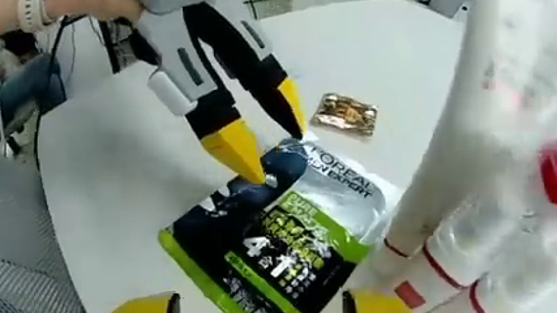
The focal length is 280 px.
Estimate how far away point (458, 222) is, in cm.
7.2
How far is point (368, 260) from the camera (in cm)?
16.5
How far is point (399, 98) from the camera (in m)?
0.299
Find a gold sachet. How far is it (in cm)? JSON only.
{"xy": [343, 110], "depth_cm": 27.6}
